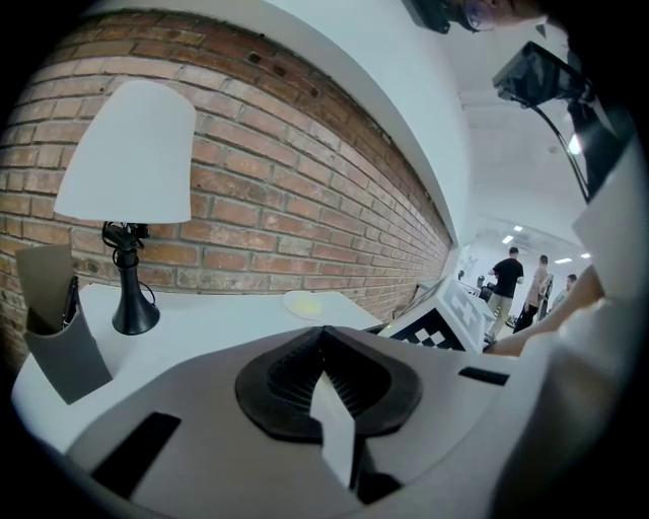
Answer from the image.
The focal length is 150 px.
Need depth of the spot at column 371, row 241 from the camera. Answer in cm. 67.1
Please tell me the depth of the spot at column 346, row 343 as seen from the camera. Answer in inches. 3.2
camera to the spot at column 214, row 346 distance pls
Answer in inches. 8.2
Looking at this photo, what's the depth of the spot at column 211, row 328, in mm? 240
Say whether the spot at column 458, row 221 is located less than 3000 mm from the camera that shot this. Yes.
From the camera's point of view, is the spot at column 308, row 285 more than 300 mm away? Yes.
